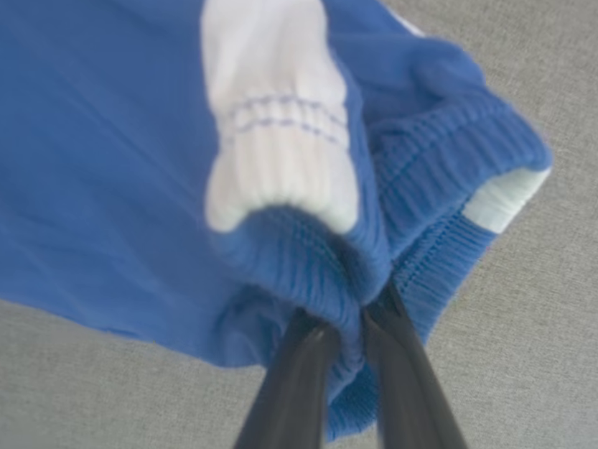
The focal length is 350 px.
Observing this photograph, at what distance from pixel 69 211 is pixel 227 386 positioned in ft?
0.31

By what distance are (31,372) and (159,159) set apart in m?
0.11

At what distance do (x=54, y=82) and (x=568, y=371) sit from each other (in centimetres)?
25.7

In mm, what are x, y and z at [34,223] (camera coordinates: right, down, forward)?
(-101, 0, 144)

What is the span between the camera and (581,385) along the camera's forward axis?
0.546 ft

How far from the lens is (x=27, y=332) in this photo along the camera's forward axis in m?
0.15

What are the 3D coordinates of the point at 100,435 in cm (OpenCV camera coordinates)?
(-8.9, 9.5, 16.5)

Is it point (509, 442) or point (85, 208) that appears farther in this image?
point (509, 442)

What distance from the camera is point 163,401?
0.16 metres

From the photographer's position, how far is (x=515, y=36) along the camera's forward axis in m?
0.13

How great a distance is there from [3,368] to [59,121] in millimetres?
108

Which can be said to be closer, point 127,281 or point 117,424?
point 127,281

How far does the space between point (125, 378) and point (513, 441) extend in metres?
0.19

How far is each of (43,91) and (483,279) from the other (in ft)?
0.62

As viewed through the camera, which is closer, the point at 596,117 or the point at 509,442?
the point at 596,117

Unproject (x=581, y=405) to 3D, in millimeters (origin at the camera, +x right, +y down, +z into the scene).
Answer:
(149, 96, 170)

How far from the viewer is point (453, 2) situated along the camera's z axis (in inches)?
5.00

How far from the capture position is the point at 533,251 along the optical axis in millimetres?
150

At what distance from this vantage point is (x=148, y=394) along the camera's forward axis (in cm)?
16.0

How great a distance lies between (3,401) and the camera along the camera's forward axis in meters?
0.16

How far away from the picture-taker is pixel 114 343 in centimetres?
15.9
